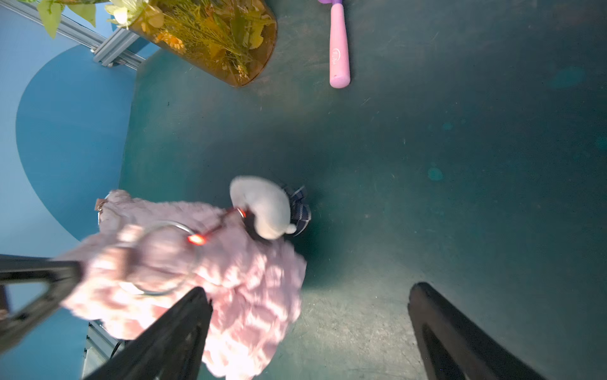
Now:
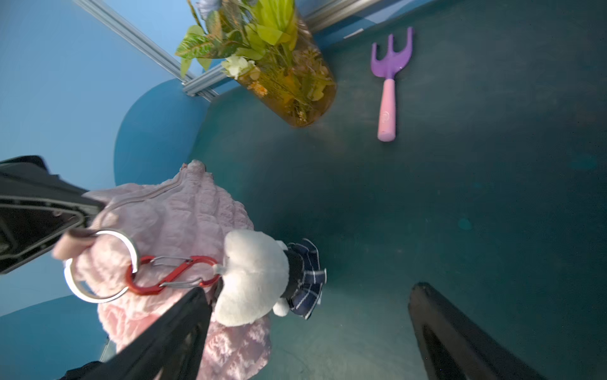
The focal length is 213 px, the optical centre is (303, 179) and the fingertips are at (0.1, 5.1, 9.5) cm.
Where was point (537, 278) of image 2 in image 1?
[516, 225]
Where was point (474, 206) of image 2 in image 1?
[444, 151]
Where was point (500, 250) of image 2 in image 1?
[475, 199]
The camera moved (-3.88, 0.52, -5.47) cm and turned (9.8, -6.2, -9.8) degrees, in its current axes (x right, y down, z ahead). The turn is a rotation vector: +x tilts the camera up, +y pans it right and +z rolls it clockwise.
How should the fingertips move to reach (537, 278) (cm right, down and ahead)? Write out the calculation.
Same point in image 1: (516, 225)
Lens distortion: small, but non-square pixels can throw off triangulation
Estimated depth: about 20.2 cm
Right of the camera: about 22.2 cm
Down from the camera: about 8.9 cm
From the fingertips = (right, down, depth) - fingertips = (22.2, 8.9, 20.2) - (0.1, 5.1, 9.5) = (22.1, 3.8, 10.7) cm
Between the fingers? no
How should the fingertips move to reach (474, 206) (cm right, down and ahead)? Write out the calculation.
Same point in image 1: (444, 151)
Lens distortion: small
With the camera's turn undone = (444, 151) rotated by (-9.8, 6.2, 9.8) degrees = (480, 215)
Disparity in y = 215 - 206 = 9 px, too small to triangulate
Estimated depth: about 24.9 cm
Right of the camera: about 20.0 cm
Down from the camera: about 3.0 cm
From the fingertips = (right, down, depth) - fingertips = (20.0, 3.0, 24.9) - (0.1, 5.1, 9.5) = (19.9, -2.1, 15.4) cm
Between the fingers? no
